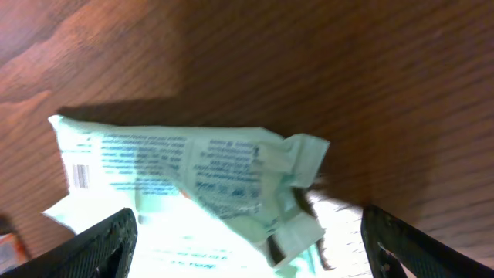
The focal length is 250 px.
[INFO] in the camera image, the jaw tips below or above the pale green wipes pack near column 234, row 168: below
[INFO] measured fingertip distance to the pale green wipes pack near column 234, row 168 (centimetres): 2.5
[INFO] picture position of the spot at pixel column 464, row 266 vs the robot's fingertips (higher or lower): lower
